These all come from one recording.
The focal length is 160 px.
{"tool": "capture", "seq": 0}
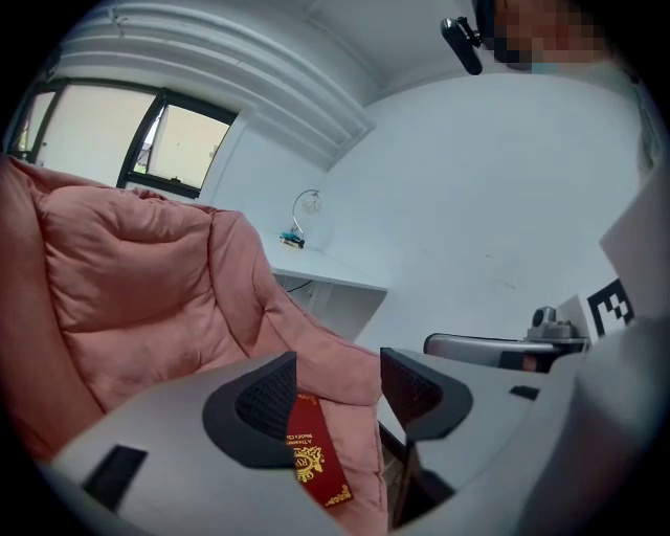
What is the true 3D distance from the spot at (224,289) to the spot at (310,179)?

Approx. 150.1 centimeters

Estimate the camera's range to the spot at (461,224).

Approx. 57.6 centimeters

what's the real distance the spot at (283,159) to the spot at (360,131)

Approx. 78.6 centimeters

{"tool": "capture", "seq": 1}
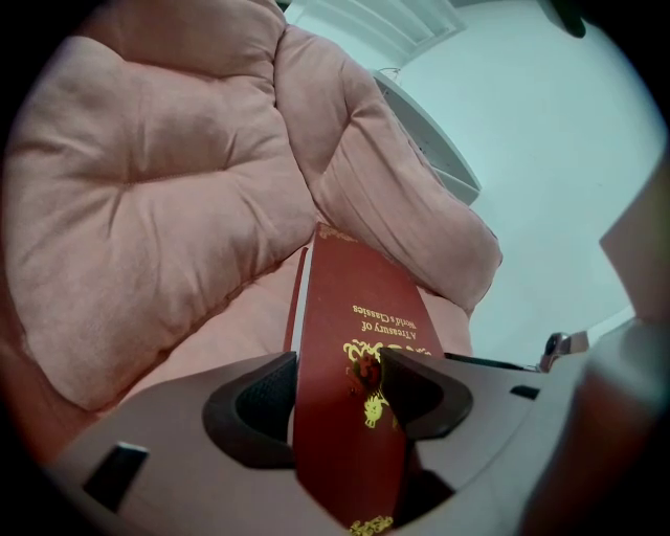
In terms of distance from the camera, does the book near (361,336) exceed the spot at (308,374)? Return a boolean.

True

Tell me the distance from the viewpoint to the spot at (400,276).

Approx. 16.2 centimeters

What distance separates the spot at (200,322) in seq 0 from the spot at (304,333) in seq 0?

Approx. 25.0 centimeters

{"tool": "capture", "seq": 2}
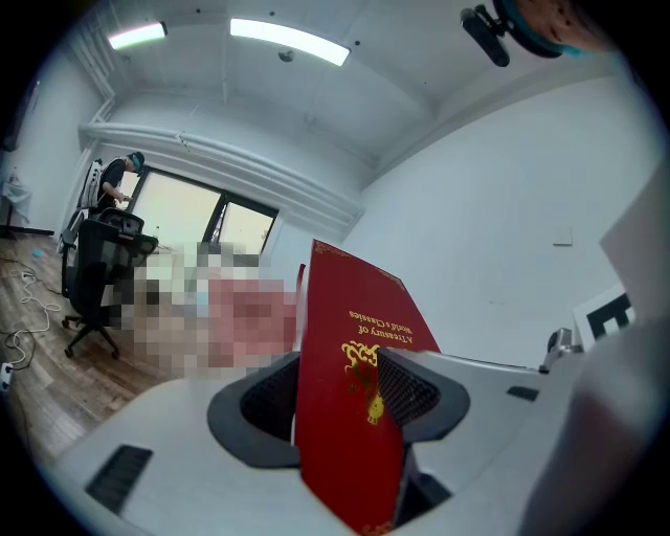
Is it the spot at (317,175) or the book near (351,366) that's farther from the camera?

The spot at (317,175)

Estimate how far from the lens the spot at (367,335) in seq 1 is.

Approx. 10.6 centimeters

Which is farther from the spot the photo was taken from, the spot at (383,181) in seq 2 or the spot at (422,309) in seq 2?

The spot at (383,181) in seq 2

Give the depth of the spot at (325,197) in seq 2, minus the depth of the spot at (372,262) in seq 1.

174.8 centimeters

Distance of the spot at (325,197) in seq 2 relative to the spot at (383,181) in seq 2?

Approx. 76.4 centimeters

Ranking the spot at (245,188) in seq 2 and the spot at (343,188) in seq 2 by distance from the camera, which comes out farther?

The spot at (343,188) in seq 2

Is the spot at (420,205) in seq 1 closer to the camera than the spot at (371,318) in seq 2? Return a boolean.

False

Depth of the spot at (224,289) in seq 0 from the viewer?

Approx. 35.1 centimeters

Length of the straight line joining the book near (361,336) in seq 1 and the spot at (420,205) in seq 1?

Approx. 20.5 centimeters

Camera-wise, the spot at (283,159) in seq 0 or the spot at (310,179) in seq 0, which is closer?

The spot at (283,159) in seq 0

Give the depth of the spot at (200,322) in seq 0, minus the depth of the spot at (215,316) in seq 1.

14.3 centimeters

